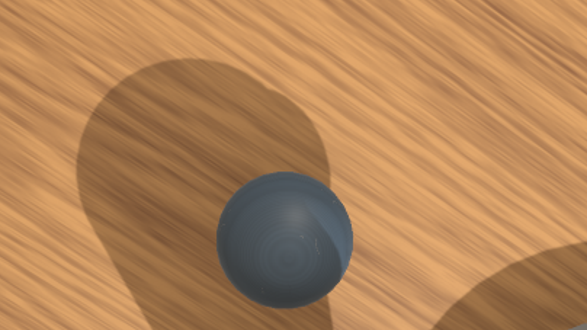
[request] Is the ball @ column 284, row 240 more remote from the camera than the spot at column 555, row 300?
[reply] Nope.
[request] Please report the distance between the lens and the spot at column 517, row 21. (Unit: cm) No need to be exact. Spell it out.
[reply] Twenty-five centimetres.
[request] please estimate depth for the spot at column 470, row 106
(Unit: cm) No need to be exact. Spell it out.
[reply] Twenty-five centimetres.
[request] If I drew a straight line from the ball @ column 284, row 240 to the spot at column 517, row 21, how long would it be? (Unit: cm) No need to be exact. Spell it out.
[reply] Eleven centimetres.
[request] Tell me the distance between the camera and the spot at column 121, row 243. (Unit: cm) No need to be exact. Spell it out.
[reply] Twenty-five centimetres.
